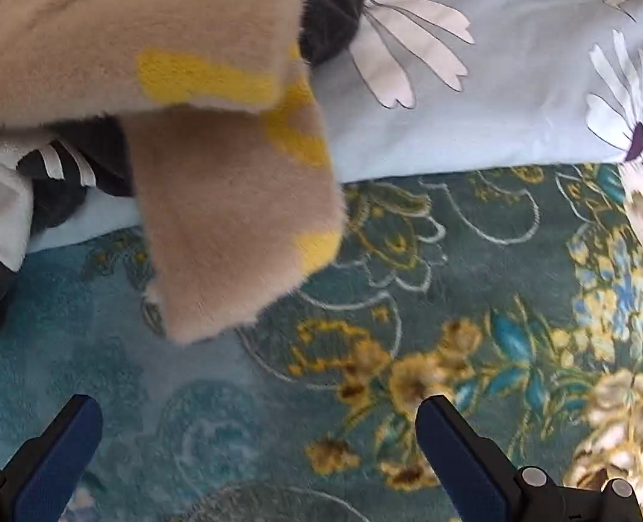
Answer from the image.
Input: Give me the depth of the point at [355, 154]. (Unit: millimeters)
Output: About 229mm
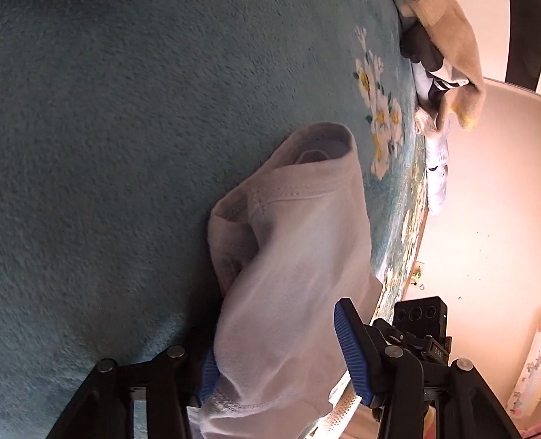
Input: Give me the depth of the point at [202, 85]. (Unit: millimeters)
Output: About 76mm
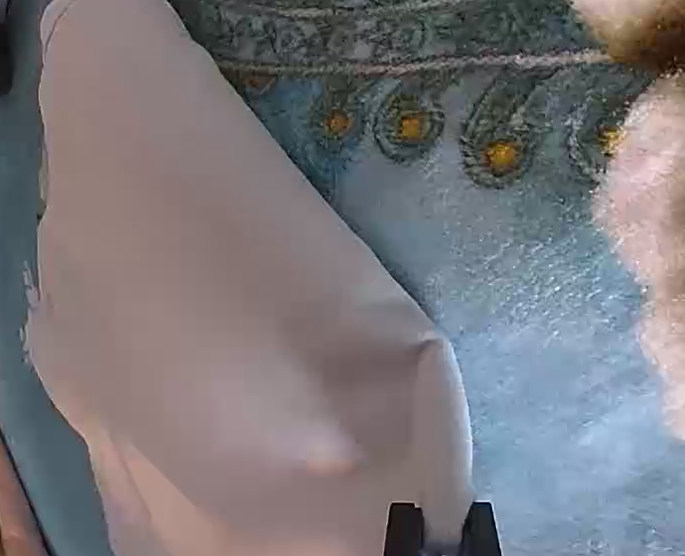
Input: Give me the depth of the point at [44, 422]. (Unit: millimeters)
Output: About 397mm
